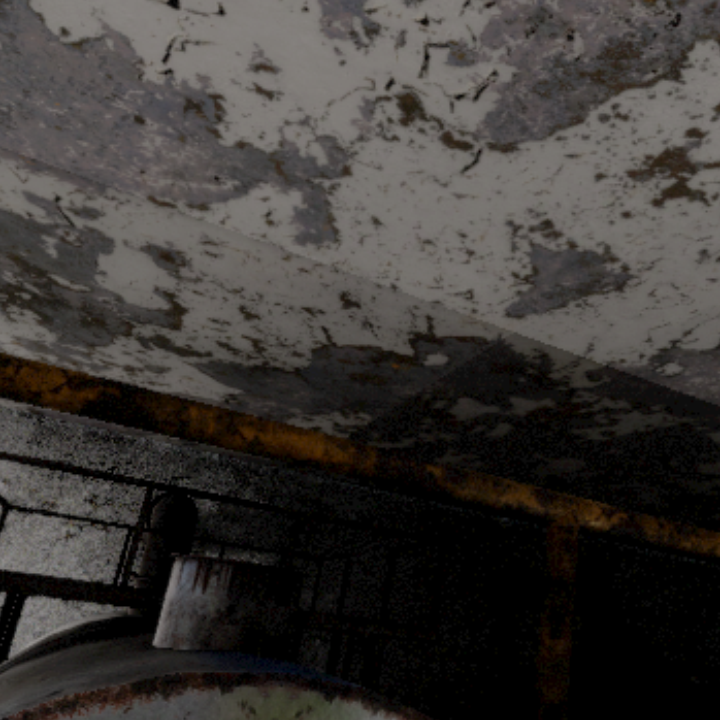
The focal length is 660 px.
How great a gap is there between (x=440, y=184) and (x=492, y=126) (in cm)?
69

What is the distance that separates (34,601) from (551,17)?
1274 centimetres

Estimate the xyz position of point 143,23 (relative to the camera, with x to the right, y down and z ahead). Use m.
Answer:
(-1.13, -1.83, 4.03)

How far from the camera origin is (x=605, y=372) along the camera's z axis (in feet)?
22.9

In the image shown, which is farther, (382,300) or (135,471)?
(135,471)

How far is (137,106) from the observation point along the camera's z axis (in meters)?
4.68

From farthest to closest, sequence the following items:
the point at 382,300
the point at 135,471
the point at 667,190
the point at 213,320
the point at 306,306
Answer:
the point at 135,471 > the point at 213,320 > the point at 306,306 > the point at 382,300 > the point at 667,190

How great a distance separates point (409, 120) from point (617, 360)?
3717 millimetres

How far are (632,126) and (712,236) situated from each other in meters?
1.27

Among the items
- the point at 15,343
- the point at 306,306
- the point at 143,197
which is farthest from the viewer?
the point at 15,343

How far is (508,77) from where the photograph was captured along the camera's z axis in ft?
12.2

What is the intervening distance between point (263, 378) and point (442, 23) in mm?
6283

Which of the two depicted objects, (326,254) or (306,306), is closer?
(326,254)

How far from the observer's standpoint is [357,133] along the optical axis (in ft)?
14.5

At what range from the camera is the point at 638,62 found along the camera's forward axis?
11.2 ft

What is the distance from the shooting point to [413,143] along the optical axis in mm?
4381

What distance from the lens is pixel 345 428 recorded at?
10792 millimetres

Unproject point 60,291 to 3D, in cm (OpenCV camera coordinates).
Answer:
(-310, -68, 777)

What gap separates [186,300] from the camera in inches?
289

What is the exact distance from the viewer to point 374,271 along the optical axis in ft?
19.6

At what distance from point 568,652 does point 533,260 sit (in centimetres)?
358

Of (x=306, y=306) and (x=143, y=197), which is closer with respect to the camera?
(x=143, y=197)

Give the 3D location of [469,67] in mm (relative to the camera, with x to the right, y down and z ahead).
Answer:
(634, -1603, 3724)
